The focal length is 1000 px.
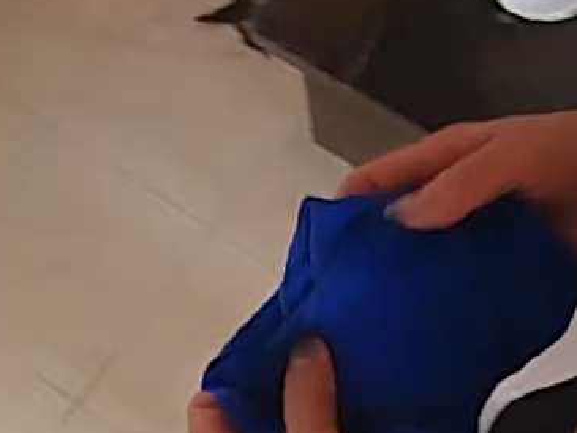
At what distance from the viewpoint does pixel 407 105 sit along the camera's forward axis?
72.5 cm

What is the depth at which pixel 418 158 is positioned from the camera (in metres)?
0.420

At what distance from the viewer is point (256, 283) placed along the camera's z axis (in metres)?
1.259

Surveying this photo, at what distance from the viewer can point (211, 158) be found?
4.408 feet

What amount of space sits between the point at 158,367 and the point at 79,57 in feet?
1.424

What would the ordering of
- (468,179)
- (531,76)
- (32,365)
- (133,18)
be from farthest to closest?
(133,18) → (32,365) → (531,76) → (468,179)

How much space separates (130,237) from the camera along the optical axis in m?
1.328

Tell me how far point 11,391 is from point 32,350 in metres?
0.055

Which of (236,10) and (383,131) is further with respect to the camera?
(236,10)

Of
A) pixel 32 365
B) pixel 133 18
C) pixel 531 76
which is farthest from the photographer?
pixel 133 18

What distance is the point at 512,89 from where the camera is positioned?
0.711 meters

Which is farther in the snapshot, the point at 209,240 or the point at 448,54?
the point at 209,240

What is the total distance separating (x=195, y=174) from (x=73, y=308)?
0.746 feet

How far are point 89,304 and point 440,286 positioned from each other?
94.0 cm

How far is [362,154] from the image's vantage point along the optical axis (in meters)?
0.848

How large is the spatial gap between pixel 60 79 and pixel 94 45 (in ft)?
0.209

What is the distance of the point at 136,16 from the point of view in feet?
4.574

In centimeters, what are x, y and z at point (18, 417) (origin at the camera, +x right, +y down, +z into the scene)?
(-31.1, 23.4, 122.8)

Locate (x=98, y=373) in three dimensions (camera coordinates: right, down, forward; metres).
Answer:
(-0.226, 0.189, 1.257)

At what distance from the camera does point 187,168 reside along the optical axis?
1347mm

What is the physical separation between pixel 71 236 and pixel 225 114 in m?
0.251

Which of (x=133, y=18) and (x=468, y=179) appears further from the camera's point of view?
(x=133, y=18)

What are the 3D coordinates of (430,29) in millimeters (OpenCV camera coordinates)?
(106, -140, 734)
